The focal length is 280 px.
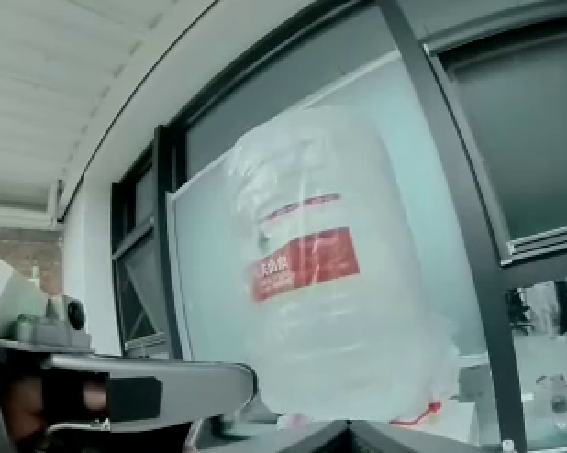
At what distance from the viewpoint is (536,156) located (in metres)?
0.705

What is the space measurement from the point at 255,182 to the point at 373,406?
0.316 m

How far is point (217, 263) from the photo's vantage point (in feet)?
5.008

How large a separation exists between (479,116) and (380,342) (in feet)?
3.229

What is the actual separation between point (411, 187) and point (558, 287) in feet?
1.954

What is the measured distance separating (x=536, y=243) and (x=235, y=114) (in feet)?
5.647

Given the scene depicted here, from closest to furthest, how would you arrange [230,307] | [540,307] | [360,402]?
[360,402] < [540,307] < [230,307]

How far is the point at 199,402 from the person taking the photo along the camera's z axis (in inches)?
4.34

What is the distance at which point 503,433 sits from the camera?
45.2cm

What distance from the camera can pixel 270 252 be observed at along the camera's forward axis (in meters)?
0.341

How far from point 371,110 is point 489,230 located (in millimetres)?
671

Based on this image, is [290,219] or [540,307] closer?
[290,219]

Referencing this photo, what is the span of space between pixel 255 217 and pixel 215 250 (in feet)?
4.088

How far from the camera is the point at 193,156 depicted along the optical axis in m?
2.031

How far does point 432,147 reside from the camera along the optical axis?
872mm

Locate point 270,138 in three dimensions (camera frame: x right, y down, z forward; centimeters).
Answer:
(-1.9, -11.6, 37.6)

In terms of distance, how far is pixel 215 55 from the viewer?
65.95 inches

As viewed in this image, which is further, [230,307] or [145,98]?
[145,98]

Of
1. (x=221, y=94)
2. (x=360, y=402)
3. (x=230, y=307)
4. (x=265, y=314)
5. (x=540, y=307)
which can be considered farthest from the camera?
(x=221, y=94)

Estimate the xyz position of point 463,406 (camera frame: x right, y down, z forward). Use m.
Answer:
(0.281, 0.283, 0.316)

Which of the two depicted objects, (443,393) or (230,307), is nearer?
(443,393)

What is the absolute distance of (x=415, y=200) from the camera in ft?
2.882

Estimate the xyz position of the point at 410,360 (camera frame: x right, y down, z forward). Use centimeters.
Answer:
(14.2, 15.2, 26.7)
